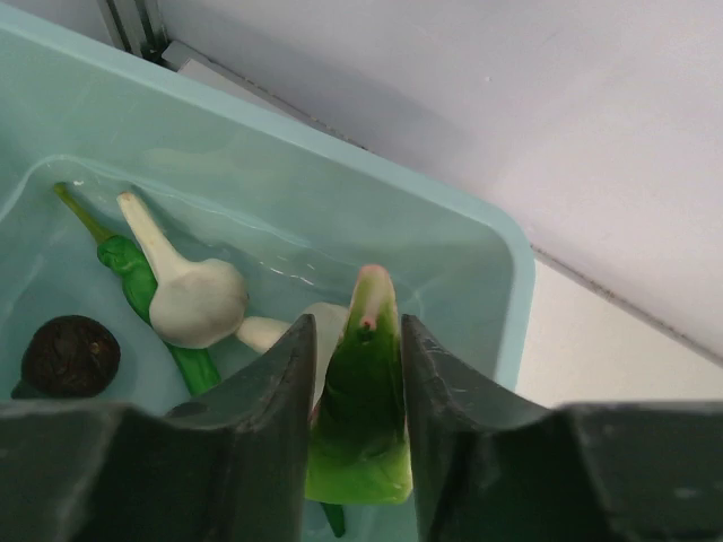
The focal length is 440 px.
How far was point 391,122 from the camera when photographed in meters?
0.33

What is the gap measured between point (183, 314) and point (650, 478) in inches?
10.73

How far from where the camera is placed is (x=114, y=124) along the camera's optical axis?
8.69 inches

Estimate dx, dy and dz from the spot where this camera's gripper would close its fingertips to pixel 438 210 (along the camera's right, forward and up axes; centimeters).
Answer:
(3.7, 5.6, 4.7)

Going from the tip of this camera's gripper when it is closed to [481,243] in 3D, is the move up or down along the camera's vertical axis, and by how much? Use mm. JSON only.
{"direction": "up", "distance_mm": 32}

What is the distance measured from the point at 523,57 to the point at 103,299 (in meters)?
0.29

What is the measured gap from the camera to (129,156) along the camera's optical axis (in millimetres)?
248

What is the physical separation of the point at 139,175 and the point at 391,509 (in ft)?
0.80

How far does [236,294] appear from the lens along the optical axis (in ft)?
0.93

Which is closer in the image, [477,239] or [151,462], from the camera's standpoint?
[151,462]

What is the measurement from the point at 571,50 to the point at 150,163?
233mm

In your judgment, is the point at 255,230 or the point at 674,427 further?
the point at 255,230

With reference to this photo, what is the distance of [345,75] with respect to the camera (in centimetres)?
31.1

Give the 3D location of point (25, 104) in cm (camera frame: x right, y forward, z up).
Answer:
(-17.2, 22.0, 8.5)

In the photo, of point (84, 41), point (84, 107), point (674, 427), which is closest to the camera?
point (674, 427)

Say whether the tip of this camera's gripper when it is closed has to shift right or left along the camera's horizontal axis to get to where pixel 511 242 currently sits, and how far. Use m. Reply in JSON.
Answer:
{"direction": "right", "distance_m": 0.070}

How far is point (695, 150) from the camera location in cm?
23.5

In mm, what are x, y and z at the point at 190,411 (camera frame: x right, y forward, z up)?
(-29, 72, -23)

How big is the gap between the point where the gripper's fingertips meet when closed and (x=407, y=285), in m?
0.15

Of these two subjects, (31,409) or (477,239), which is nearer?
(31,409)

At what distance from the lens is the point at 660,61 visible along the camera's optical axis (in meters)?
0.20

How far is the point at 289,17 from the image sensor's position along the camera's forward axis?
0.29 meters

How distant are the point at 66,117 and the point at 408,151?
9.07 inches

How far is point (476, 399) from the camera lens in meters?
0.08

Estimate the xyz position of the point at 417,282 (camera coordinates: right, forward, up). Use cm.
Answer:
(3.4, 28.4, -0.7)

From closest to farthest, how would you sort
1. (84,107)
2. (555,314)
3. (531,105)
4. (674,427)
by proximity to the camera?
(674,427) < (84,107) < (531,105) < (555,314)

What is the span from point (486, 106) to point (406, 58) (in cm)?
5.9
